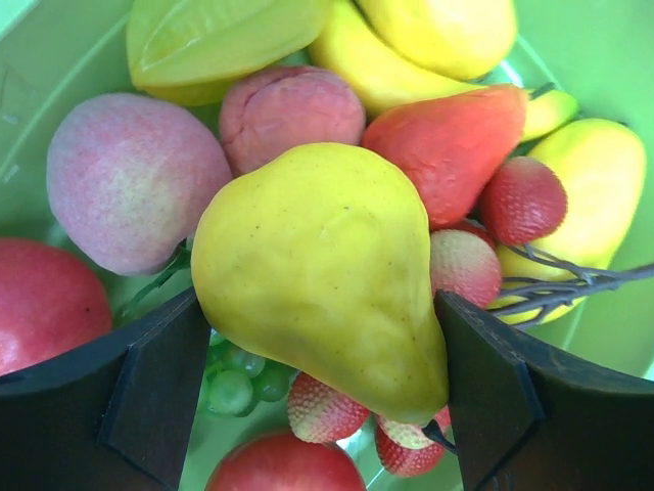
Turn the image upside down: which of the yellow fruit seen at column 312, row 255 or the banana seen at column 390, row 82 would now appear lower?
The banana.
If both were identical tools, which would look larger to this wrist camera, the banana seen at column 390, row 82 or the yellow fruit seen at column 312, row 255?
The yellow fruit.
